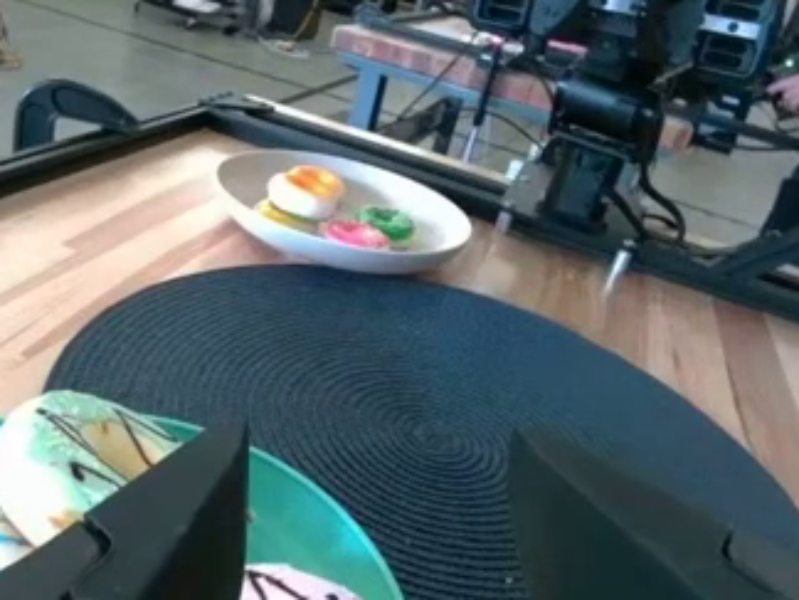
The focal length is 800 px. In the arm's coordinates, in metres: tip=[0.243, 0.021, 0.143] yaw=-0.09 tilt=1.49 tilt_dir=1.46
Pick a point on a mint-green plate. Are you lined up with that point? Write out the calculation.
Mint-green plate: pixel (304, 532)
Where the gripper would land, going straight down: below the picture
Gap right in the picture ≈ 0.011 m
Gap up in the picture ≈ 0.137 m
Picture right, in the arm's axes = (cos(yaw), sin(yaw)) = (cos(-0.09), sin(-0.09)) = (0.996, -0.090)
Picture up, in the arm's axes = (-sin(yaw), cos(yaw)) = (0.090, 0.996)
Move = gap right * picture right + gap up * picture up = 0.011 * (0.996, -0.090) + 0.137 * (0.090, 0.996) = (0.023, 0.135) m
Target = tip + move = (0.243, 0.021) + (0.023, 0.135) = (0.266, 0.156) m
Length of the move = sqrt(0.023^2 + 0.135^2) = 0.137 m
Lined up (within 0.02 m)? 0.137 >= 0.02, so no
